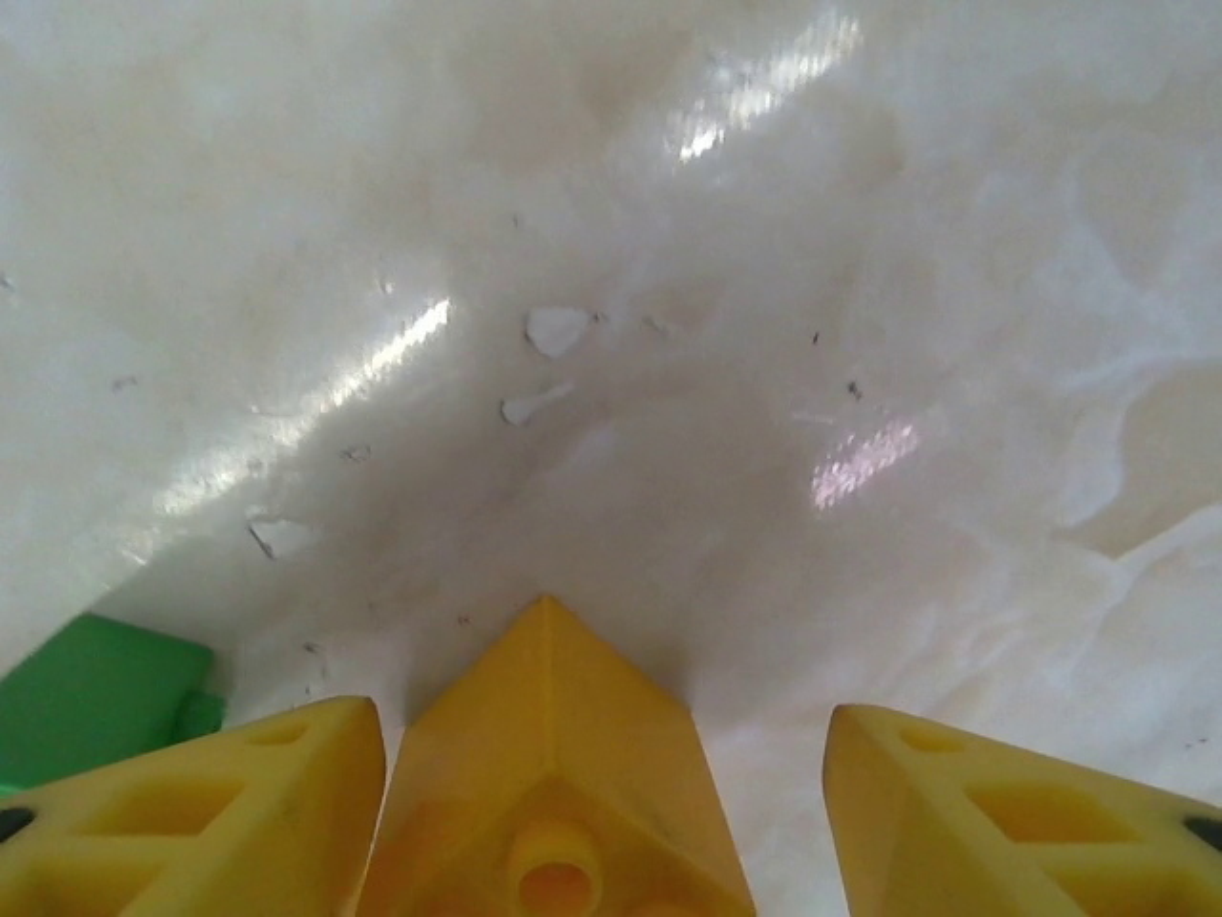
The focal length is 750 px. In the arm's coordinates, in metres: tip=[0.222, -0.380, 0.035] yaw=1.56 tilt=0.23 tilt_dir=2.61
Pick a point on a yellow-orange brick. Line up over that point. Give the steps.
Yellow-orange brick: pixel (545, 805)
Going straight down, the gripper lands at: (604, 739)
Offset right in the picture ≈ -0.008 m
Offset up in the picture ≈ 0.006 m (measured parallel to the ground, though from here the point appears below the landing spot)
Picture right, in the arm's axes = (cos(yaw), sin(yaw)) = (cos(1.56), sin(1.56)) = (0.011, 1.000)
Picture up, in the arm's axes = (-sin(yaw), cos(yaw)) = (-1.000, 0.011)
Move = offset right × picture right + offset up × picture up = -0.008 × (0.011, 1.000) + 0.006 × (-1.000, 0.011) = (-0.006, -0.008) m
Target = tip + move = (0.222, -0.380) + (-0.006, -0.008) = (0.216, -0.388) m
Length of the move = √((-0.006)² + (-0.008)²) = 0.010 m
Lined up to begin with (within 0.02 m)? 0.010 < 0.02, so yes
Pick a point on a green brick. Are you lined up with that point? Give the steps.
Green brick: pixel (96, 698)
Going straight down, the gripper lands at: (604, 739)
Offset right in the picture ≈ -0.064 m
Offset up in the picture ≈ 0.004 m
Picture right, in the arm's axes = (cos(yaw), sin(yaw)) = (cos(1.56), sin(1.56)) = (0.011, 1.000)
Picture up, in the arm's axes = (-sin(yaw), cos(yaw)) = (-1.000, 0.011)
Move = offset right × picture right + offset up × picture up = -0.064 × (0.011, 1.000) + 0.004 × (-1.000, 0.011) = (-0.005, -0.064) m
Target = tip + move = (0.222, -0.380) + (-0.005, -0.064) = (0.217, -0.444) m
Length of the move = √((-0.005)² + (-0.064)²) = 0.064 m
Lined up (within 0.02 m)? 0.064 ≥ 0.02, so no
